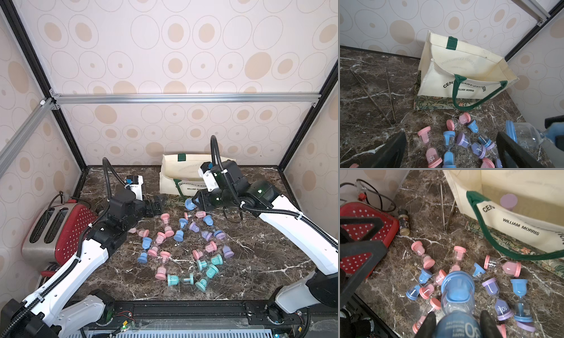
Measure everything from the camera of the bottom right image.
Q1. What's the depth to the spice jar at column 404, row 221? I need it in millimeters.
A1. 490 mm

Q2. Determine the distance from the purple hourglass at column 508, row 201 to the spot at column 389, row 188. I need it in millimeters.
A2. 625 mm

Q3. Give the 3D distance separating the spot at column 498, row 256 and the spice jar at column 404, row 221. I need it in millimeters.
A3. 400 mm

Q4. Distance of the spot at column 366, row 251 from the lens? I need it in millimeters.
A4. 130 mm

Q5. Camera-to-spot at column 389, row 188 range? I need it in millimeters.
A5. 631 mm

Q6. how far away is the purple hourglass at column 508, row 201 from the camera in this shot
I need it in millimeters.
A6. 296 mm

